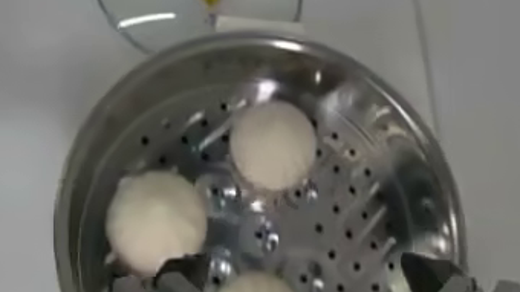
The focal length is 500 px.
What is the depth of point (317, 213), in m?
0.440
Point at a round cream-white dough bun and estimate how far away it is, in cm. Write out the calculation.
Position in the image: (158, 214)
Opposite edges: (110, 241), (200, 195)
Span in the image = √((200 − 110)² + (241 − 195)²) = 101 px
Physical span ≈ 7.3 cm
Depth = focal length × physical span / span in the image = 500 × 7.3 / 101 = 36.1 cm
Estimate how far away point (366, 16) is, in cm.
74.1
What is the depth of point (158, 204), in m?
0.361
